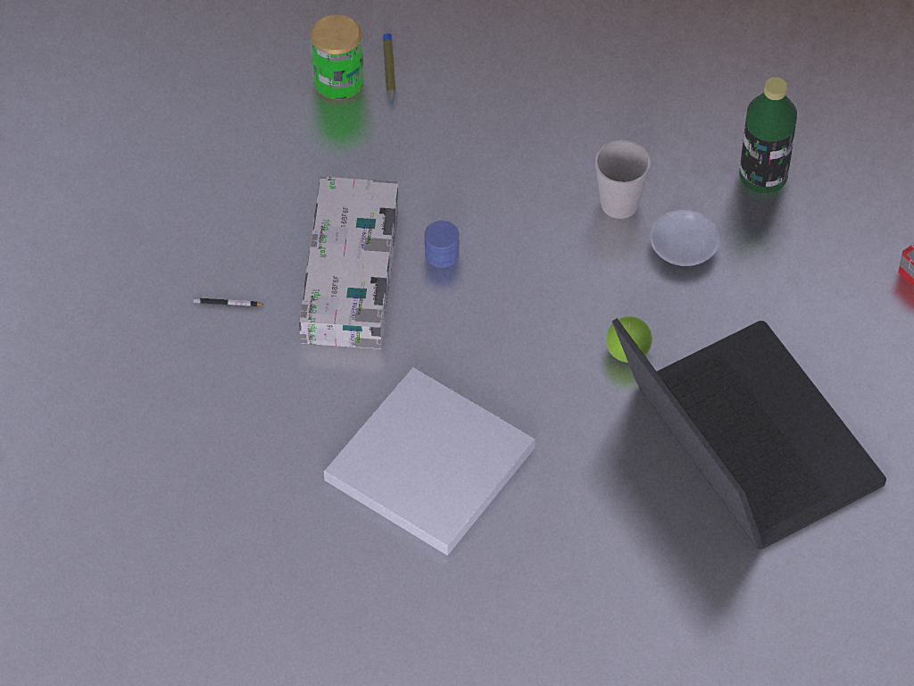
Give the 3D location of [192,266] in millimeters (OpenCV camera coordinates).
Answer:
(-369, -106, 3916)

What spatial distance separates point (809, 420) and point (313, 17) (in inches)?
39.11

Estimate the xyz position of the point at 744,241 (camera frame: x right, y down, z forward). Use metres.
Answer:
(0.403, -0.142, 3.935)

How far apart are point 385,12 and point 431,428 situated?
2.467 feet

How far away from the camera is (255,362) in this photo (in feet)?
12.550

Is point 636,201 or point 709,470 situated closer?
point 709,470

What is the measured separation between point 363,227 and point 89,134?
0.454m

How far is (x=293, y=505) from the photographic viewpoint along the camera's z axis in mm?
3697

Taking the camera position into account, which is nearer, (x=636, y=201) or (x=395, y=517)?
(x=395, y=517)

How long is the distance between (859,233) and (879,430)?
0.328 meters

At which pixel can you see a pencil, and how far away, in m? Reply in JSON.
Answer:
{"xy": [227, 302], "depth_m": 3.874}

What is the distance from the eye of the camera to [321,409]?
12.406 feet

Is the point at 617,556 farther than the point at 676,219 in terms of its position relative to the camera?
No

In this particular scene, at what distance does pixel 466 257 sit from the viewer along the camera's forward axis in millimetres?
3922

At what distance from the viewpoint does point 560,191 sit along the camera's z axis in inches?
156.95

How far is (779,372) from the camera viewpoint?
149.49 inches

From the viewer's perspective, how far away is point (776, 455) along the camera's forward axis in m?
3.721

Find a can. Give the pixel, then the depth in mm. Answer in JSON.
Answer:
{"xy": [336, 56], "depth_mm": 3998}

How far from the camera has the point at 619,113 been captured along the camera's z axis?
4.065 meters
